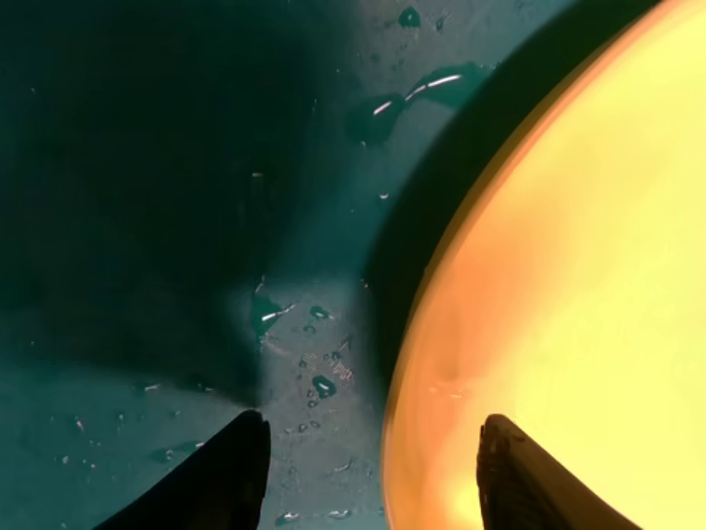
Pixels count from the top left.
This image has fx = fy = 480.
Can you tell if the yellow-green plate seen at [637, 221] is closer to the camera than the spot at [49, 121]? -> No.
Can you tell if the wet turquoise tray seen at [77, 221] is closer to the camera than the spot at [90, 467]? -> Yes.
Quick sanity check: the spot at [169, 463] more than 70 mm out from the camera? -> Yes.
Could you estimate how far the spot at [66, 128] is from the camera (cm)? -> 7.8 cm.
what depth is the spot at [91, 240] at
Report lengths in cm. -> 8.6 cm.
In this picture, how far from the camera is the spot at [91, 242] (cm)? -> 8.6 cm.
